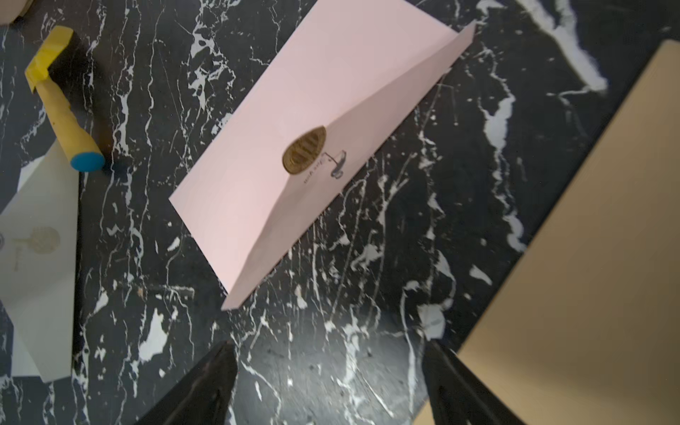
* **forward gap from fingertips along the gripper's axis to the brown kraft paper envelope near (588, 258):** 3.3 centimetres
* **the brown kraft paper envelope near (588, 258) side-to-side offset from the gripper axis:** 12.4 centimetres to the right
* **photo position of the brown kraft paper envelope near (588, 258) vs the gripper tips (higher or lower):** higher
